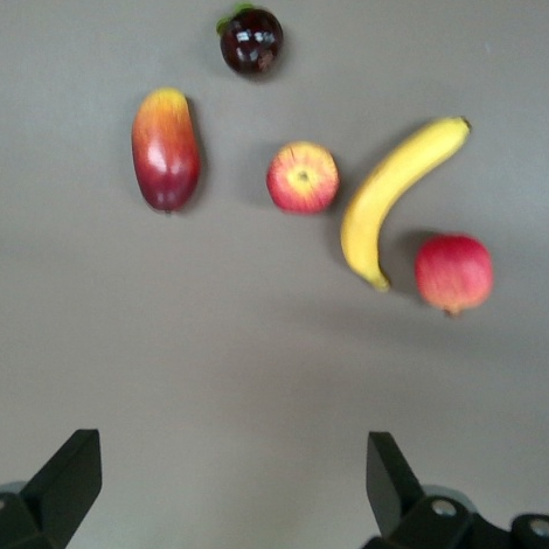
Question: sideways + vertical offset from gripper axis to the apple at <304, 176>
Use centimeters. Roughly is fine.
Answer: right: 5cm, up: 14cm

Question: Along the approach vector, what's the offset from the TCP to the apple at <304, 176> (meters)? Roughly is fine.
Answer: 0.28m

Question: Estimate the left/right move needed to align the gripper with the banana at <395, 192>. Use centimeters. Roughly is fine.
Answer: right: 14cm

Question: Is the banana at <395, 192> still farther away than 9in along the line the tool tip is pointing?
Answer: yes

